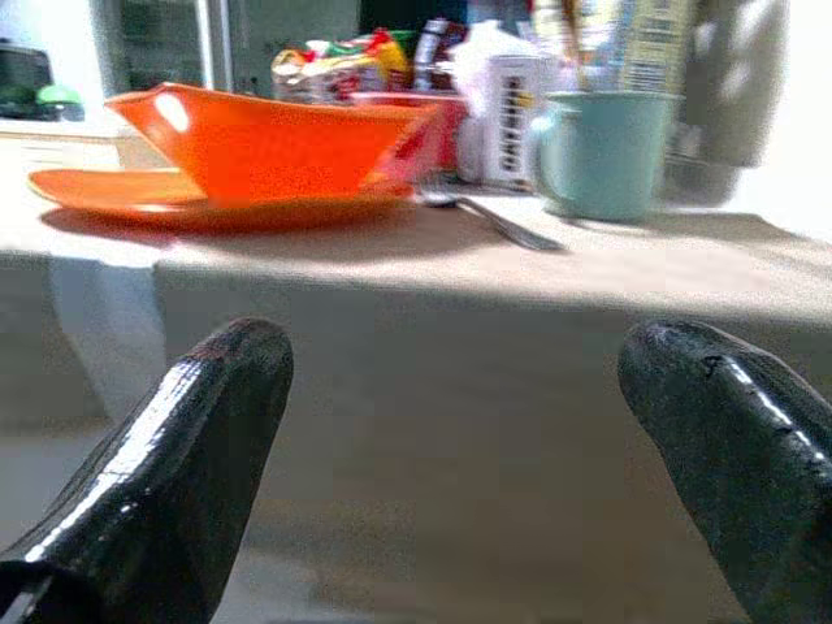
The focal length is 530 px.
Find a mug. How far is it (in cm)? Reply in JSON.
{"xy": [603, 151], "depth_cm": 33.0}
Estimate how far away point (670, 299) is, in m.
0.185
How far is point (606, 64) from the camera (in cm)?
46.0
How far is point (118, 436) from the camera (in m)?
0.062
